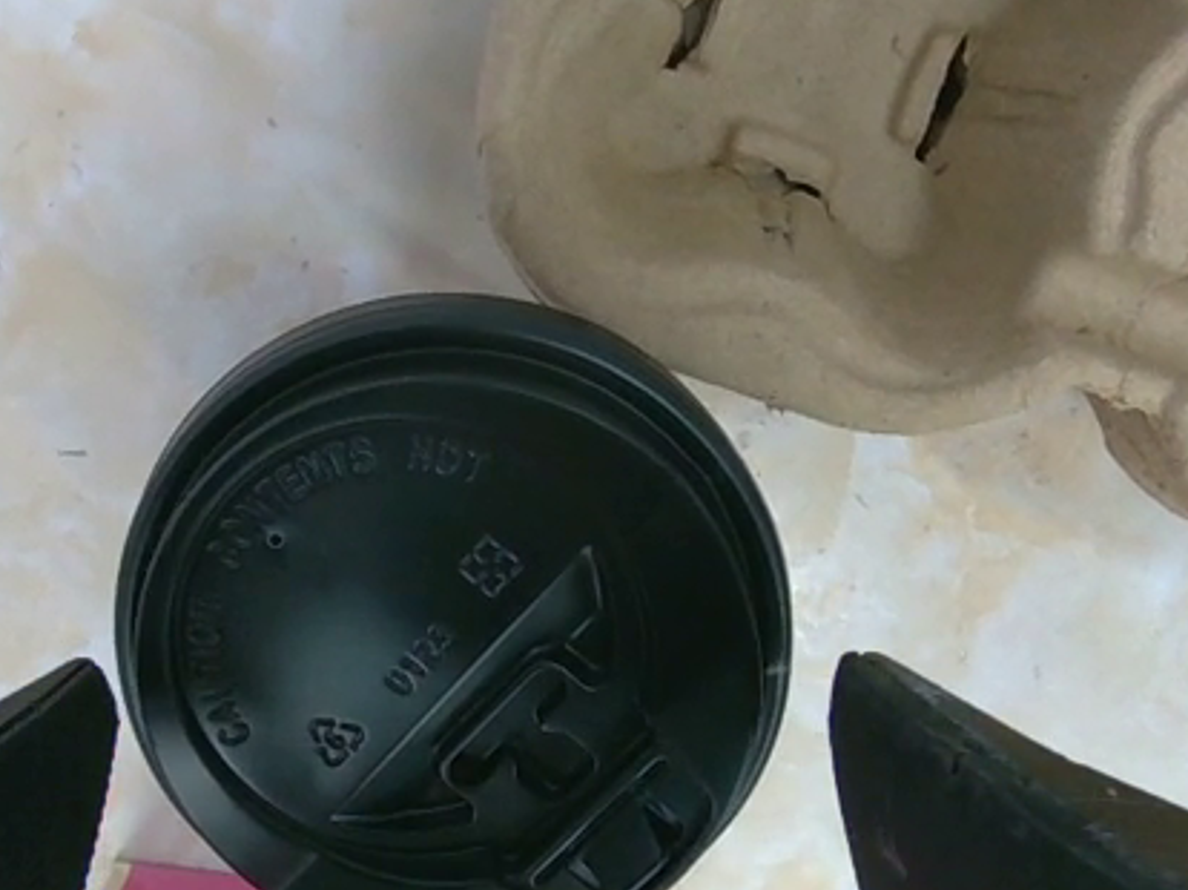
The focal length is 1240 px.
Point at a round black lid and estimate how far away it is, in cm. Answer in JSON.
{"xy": [454, 624], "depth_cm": 15.4}
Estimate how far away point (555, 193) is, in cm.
18.2
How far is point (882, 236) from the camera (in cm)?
21.4
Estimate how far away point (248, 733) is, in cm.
16.1
